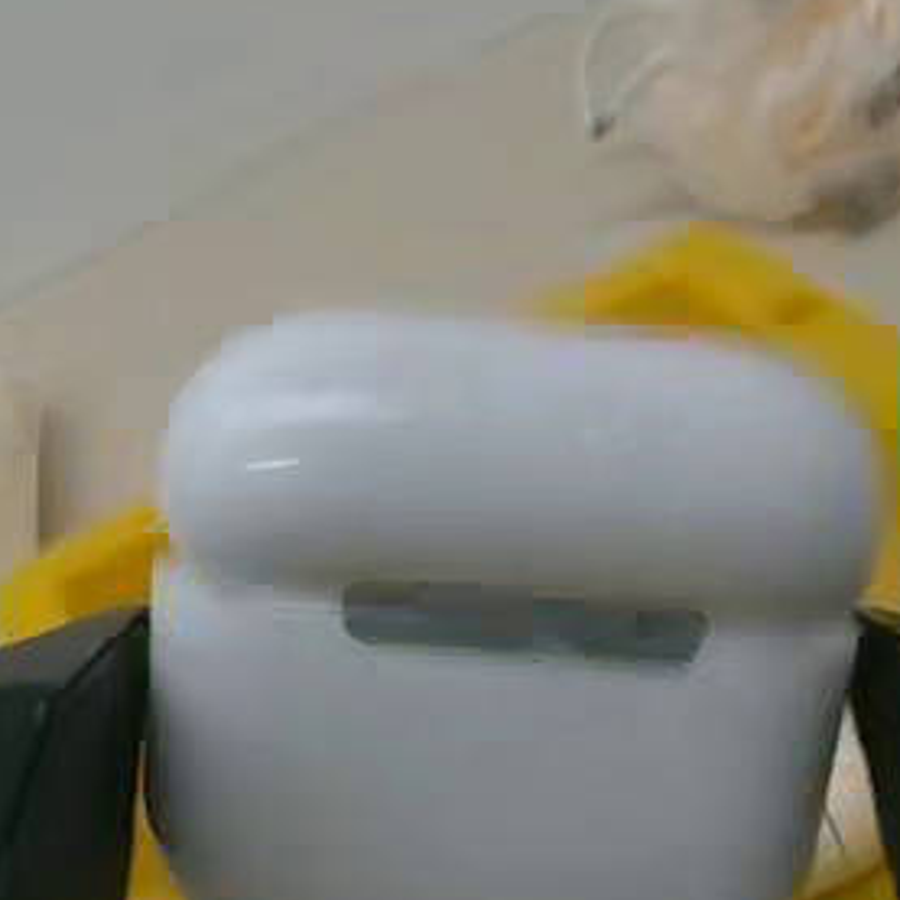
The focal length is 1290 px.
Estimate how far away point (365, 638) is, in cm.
8.9
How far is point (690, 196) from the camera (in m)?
0.338
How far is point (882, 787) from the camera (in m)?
0.093
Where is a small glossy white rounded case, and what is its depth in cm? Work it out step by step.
Pixel: (511, 586)
Edge pixels: (155, 622), (844, 682)
Size in the image = sqrt((844 - 155)^2 + (682 - 622)^2) = 692 px
Real size ≈ 4.9 cm
Distance = focal length * real size / size in the image = 1290 * 4.9 / 692 = 9.1 cm
